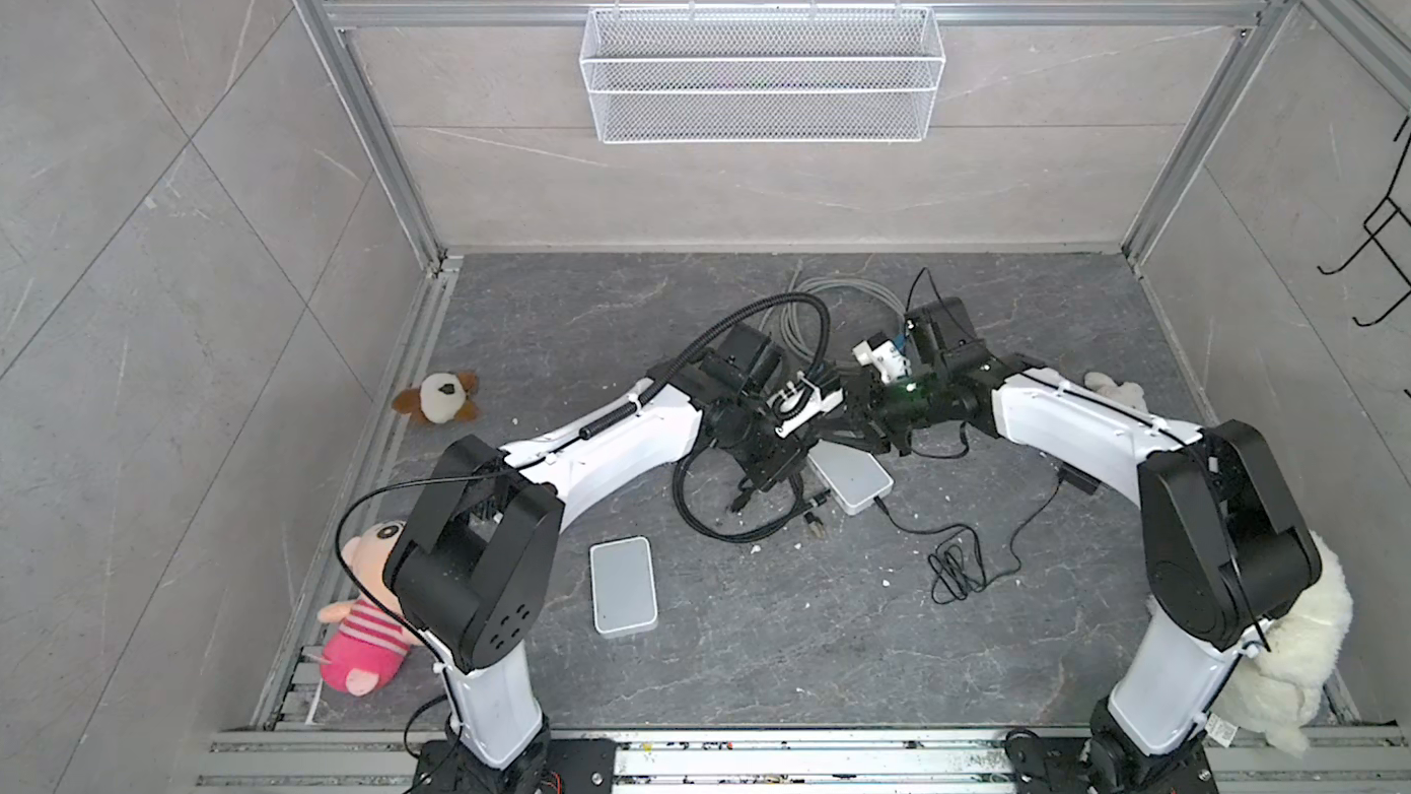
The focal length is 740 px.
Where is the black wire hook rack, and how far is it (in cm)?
(1395, 234), 78.7 cm
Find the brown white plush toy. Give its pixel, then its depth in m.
(441, 398), 1.019 m
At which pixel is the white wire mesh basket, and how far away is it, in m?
(692, 56), 0.942 m
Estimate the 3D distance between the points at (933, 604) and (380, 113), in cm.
99.7
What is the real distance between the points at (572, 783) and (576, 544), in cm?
25.6
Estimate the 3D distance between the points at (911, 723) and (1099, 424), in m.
0.423
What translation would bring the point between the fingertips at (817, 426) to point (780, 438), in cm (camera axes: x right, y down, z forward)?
-4.7, -0.2, -9.1
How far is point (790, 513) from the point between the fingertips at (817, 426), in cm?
12.6
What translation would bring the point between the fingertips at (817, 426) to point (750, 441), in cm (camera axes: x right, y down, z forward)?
-8.0, -0.4, -12.4
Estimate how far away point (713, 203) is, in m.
1.199
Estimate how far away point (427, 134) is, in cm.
110.3
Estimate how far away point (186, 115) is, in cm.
73.7
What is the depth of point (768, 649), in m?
0.832
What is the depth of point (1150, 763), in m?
0.632
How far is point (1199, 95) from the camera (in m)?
1.058
